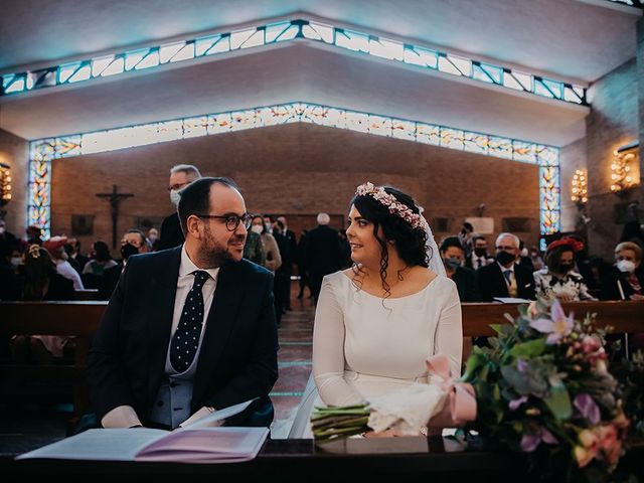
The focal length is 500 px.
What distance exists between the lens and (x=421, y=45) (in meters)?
11.6

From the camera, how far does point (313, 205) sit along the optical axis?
1605 centimetres

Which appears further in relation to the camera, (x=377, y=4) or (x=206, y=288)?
(x=377, y=4)

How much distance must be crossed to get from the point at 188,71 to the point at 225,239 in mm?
10862

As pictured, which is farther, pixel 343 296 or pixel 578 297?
pixel 578 297

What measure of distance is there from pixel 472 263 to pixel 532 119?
788cm

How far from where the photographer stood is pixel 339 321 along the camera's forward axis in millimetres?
2225

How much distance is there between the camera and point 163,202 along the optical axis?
1576cm

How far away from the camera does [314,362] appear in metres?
2.17

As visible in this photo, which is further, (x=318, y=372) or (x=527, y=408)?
(x=318, y=372)

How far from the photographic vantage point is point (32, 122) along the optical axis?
506 inches

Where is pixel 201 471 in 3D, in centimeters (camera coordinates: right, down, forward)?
(-24, 46, 100)

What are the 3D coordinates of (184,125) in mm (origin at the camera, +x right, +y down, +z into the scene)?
(-4232, -3581, 15523)

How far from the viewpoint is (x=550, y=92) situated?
1198cm

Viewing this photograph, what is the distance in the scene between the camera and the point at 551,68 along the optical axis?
11359 mm

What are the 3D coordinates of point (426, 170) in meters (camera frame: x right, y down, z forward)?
(3.32, -2.26, 16.06)

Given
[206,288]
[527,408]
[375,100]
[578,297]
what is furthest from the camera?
[375,100]

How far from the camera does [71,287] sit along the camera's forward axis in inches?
165

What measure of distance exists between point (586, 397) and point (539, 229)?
15.8 m

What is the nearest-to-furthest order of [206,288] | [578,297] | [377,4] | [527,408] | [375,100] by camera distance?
[527,408]
[206,288]
[578,297]
[377,4]
[375,100]

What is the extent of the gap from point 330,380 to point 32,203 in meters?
14.9

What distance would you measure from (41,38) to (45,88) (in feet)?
5.99

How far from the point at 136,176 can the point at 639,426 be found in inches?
634
